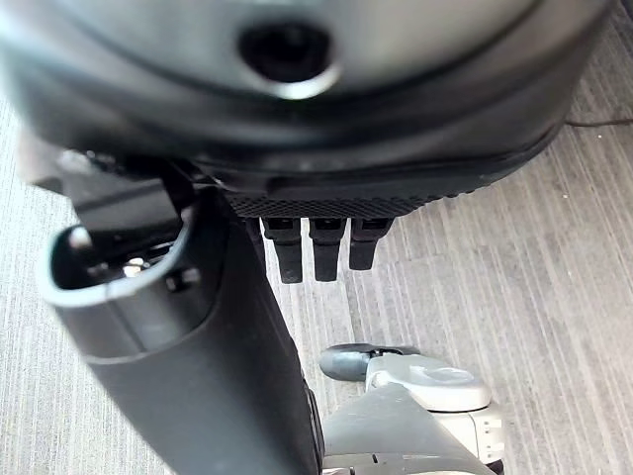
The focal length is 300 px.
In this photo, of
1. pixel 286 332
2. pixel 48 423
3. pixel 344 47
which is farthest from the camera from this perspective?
pixel 48 423

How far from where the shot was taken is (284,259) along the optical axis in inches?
6.35

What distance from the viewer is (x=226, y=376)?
0.218 feet

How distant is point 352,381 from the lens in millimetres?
595

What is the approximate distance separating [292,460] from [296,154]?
0.08 metres

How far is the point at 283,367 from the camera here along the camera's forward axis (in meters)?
0.08

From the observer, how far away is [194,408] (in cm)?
6.5

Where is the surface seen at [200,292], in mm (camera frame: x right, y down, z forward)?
(-23, 8, 58)

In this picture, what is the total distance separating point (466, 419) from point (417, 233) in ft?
1.43

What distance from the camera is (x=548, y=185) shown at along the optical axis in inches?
23.72

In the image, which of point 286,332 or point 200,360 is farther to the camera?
point 286,332

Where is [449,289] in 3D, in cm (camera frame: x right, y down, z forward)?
(26.4, 8.0, 59.5)

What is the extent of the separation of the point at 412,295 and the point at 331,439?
455 millimetres

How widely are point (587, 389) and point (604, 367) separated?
4.9 centimetres

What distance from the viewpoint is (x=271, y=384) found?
0.08m

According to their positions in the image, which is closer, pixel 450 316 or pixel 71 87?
pixel 71 87

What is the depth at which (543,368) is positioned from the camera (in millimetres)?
534

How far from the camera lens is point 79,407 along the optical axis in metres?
0.74

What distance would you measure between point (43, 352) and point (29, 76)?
1093mm

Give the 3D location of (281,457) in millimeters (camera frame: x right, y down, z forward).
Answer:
(-10, 57, 81)

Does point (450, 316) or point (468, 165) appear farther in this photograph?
point (450, 316)

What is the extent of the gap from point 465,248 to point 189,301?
2.095 ft

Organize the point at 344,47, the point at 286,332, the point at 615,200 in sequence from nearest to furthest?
the point at 344,47, the point at 286,332, the point at 615,200
